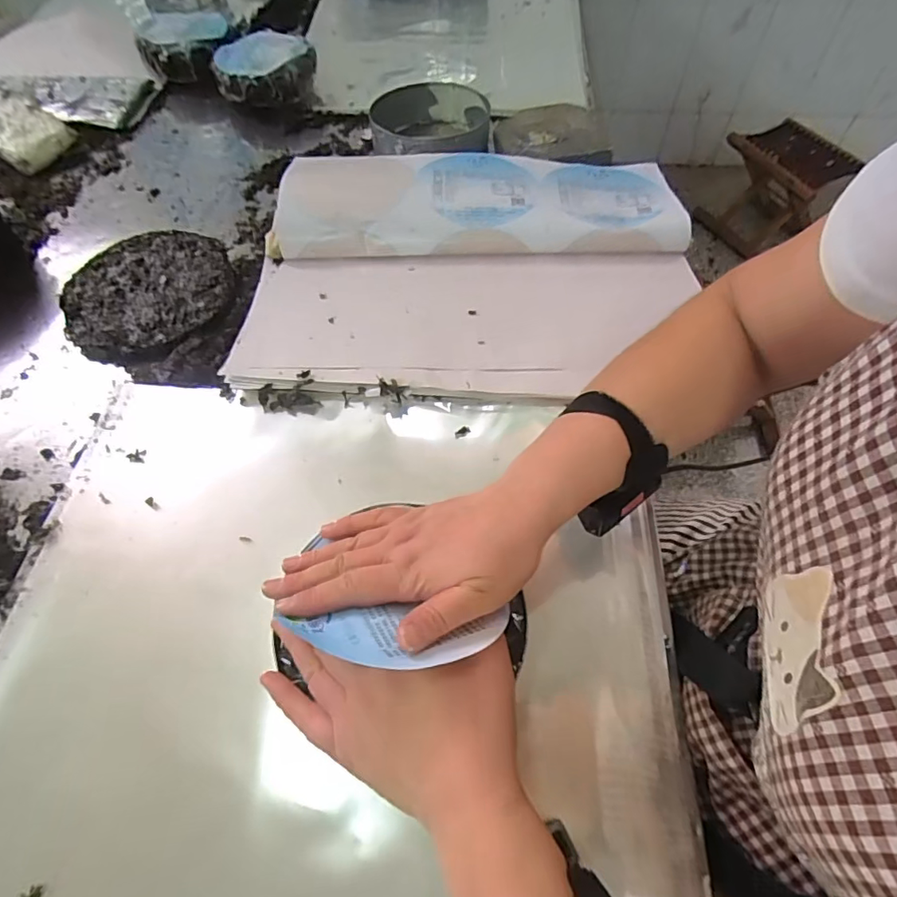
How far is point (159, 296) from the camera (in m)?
0.615
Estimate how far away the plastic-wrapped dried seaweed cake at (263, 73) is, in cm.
88.4
